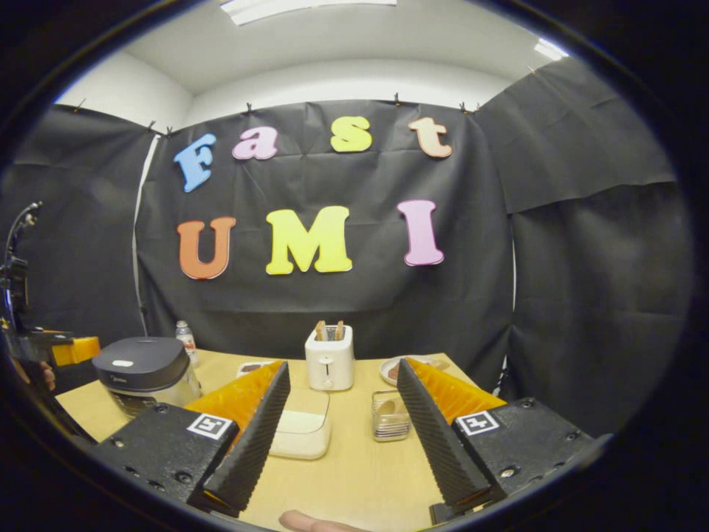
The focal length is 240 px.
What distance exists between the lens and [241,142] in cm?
90.3

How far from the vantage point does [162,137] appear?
0.80 metres

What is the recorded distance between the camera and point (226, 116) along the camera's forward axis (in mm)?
881

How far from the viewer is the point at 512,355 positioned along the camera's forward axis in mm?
884

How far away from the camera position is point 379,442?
14.23 inches

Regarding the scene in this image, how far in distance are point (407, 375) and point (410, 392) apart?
0.01 metres

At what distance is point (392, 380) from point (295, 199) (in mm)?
857

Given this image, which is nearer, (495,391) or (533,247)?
(533,247)

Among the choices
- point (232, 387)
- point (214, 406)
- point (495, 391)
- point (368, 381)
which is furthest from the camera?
point (495, 391)

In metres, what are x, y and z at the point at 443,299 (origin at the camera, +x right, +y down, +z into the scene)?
(0.380, 0.160, 0.947)

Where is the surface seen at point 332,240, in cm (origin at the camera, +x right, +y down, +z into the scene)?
(-8.8, -11.8, 95.9)

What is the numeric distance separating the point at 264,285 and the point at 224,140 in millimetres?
848

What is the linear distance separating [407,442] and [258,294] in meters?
0.81

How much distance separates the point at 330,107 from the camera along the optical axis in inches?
37.84

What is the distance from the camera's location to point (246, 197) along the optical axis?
36.09 inches

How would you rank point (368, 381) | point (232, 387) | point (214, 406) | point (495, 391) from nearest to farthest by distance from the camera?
1. point (214, 406)
2. point (232, 387)
3. point (368, 381)
4. point (495, 391)

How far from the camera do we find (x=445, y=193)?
3.106ft

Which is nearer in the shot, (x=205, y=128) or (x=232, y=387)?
(x=232, y=387)

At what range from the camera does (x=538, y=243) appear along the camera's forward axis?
0.77m

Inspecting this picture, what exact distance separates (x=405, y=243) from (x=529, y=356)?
82.6 centimetres

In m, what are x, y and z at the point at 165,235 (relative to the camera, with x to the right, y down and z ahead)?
(-0.884, -0.171, 0.840)

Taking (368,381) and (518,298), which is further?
(518,298)

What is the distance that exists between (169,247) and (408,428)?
3.873 feet
